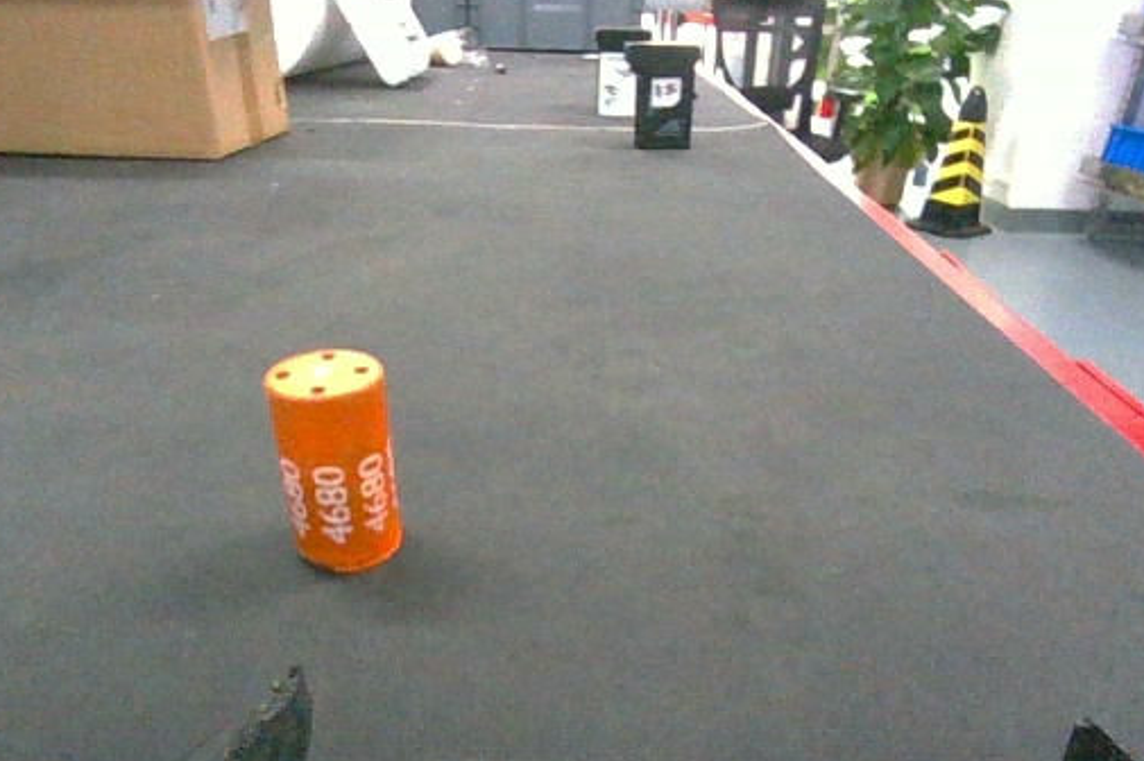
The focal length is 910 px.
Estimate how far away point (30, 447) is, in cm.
46.1
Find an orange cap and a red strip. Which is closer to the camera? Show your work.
Orange cap: pixel (336, 460), depth ≈ 34.3 cm
Red strip: pixel (1095, 392), depth ≈ 56.4 cm
Comparison: 34.3 < 56.4
Answer: orange cap
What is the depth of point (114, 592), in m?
0.359
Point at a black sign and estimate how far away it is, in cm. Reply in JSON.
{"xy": [662, 98], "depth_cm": 122.2}
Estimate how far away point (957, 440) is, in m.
0.491
